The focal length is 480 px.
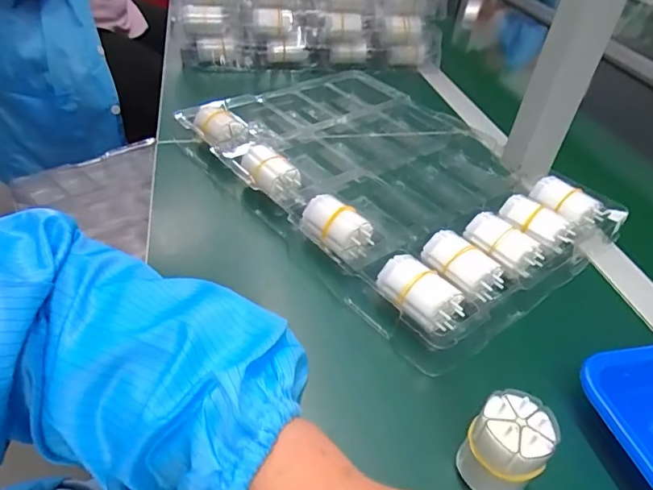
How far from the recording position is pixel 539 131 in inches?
20.57

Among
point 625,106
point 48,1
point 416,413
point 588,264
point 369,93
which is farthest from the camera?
point 625,106

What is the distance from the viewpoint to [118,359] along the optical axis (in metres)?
0.238

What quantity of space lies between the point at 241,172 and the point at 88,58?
799 millimetres

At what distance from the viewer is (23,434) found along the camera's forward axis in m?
0.288

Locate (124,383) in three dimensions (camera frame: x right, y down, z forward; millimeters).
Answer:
(-100, 68, 238)

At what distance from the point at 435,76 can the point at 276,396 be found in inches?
28.39

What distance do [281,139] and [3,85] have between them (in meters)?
0.936

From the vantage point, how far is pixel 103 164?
0.934 metres

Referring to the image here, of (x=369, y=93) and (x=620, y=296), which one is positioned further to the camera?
(x=369, y=93)

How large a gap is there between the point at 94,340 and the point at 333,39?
62.4 centimetres

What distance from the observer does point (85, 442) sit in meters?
0.237

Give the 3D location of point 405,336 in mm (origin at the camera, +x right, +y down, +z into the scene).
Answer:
(58, 67, 354)

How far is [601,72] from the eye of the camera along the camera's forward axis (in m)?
1.580

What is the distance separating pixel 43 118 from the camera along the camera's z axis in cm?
117.8

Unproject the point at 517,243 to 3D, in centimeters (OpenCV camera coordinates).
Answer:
(16.1, -0.1, 40.6)

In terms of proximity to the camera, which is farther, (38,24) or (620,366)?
(38,24)

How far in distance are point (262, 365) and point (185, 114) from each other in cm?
38.8

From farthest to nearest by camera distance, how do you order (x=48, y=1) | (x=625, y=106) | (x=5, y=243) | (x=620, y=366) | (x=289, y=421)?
1. (x=625, y=106)
2. (x=48, y=1)
3. (x=620, y=366)
4. (x=5, y=243)
5. (x=289, y=421)

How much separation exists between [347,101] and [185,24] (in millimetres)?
261

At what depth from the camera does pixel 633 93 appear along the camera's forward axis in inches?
64.48

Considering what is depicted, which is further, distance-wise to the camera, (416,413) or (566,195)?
(566,195)

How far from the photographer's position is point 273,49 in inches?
28.76
